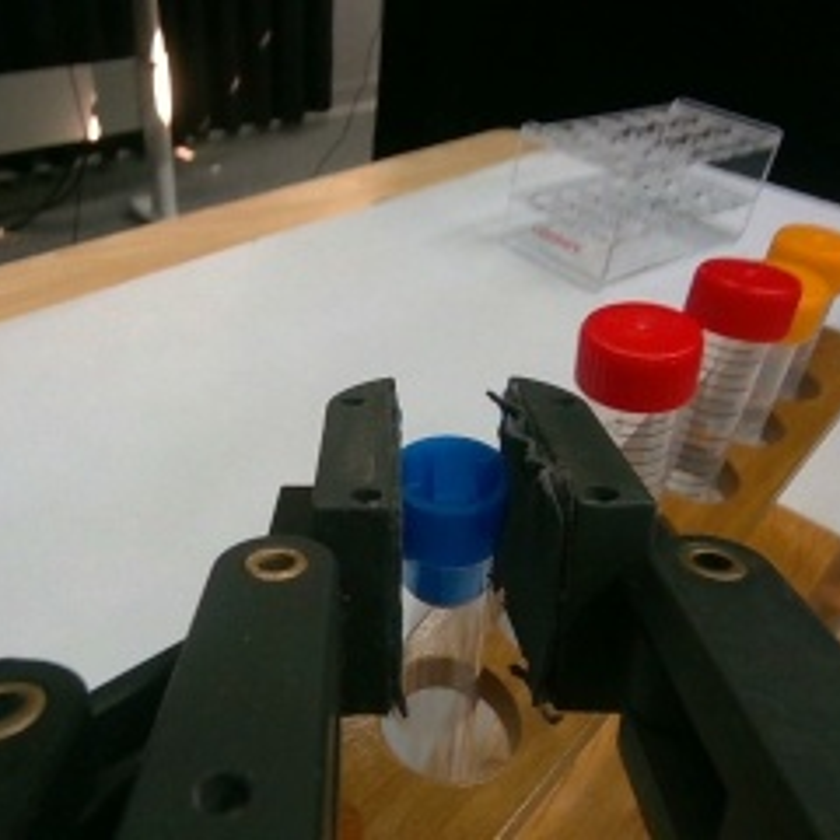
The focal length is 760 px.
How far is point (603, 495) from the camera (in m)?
0.08
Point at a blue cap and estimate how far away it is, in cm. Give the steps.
Pixel: (453, 463)
Edges: (455, 439), (455, 603)
Apparent size = 603 − 439 = 164 px
Actual size ≈ 2.1 cm
Depth = focal length × actual size ÷ apparent size = 760 × 2.1 ÷ 164 = 9.7 cm
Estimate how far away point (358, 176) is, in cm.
61.4
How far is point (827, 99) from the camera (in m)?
0.94
